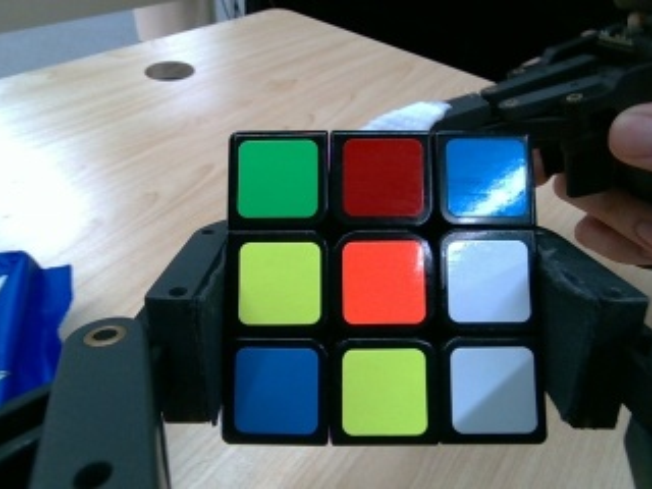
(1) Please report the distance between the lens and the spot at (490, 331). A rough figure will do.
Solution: approximately 85 millimetres
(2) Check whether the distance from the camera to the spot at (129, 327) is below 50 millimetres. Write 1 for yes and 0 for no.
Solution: 0
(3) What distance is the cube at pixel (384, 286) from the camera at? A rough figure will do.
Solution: approximately 86 millimetres
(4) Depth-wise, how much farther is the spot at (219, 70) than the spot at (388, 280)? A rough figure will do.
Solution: approximately 376 millimetres
